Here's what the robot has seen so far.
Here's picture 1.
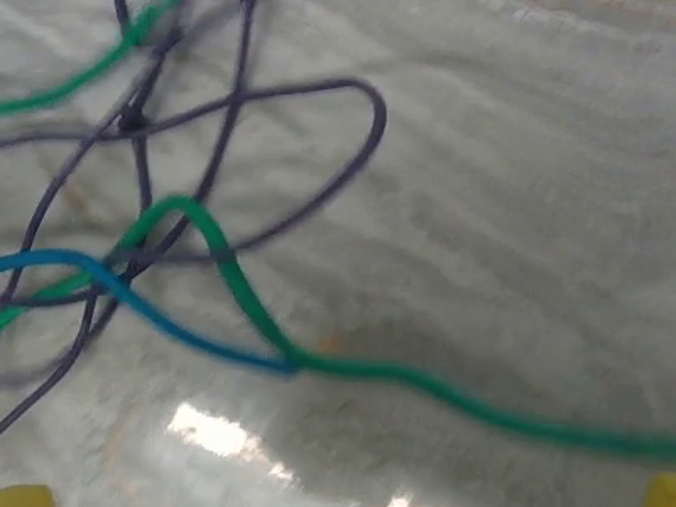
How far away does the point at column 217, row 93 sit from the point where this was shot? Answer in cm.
approx. 12.9 centimeters
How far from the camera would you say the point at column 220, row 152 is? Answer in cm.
approx. 12.9 centimeters
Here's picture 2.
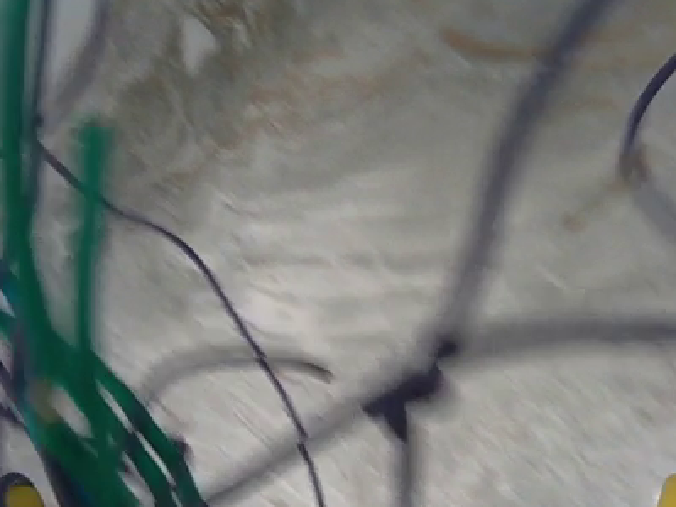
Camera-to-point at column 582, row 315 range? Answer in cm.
approx. 13.3 centimeters
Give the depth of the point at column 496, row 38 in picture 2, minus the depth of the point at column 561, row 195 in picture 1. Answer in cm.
2.5 centimeters
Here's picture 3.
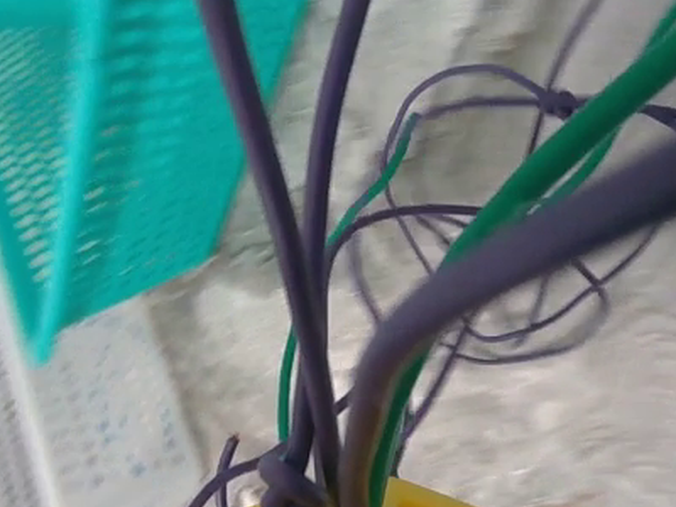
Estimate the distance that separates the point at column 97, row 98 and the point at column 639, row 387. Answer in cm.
approx. 19.4 centimeters
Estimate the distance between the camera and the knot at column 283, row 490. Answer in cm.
approx. 7.1 centimeters
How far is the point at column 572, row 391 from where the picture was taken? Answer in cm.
approx. 20.3 centimeters
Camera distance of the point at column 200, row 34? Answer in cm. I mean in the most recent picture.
approx. 24.9 centimeters
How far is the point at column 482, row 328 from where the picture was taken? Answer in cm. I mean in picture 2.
approx. 15.4 centimeters
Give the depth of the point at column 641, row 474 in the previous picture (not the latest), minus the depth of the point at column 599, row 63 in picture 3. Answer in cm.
-5.3 centimeters
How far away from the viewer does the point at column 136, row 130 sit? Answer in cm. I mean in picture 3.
approx. 26.0 centimeters
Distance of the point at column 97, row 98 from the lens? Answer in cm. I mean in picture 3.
approx. 22.4 centimeters
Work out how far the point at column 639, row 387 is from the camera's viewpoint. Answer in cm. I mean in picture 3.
approx. 18.5 centimeters
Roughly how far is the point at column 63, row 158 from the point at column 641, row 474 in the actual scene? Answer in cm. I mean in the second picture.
approx. 29.9 centimeters
